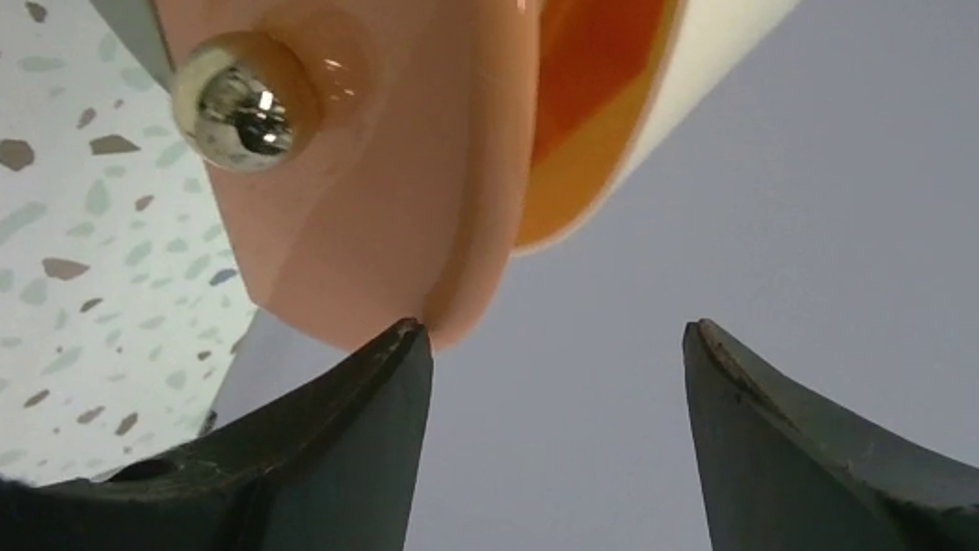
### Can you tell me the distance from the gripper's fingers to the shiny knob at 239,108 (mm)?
~72 mm

